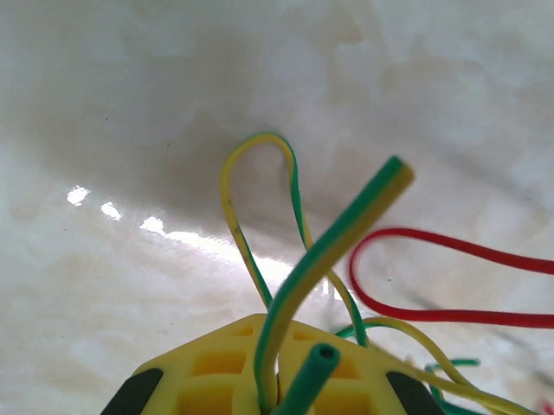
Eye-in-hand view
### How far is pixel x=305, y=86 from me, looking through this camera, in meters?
0.104 m

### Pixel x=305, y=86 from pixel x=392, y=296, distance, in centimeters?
9.1 cm

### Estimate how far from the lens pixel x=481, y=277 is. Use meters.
0.142 m

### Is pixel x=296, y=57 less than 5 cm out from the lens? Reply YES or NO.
NO

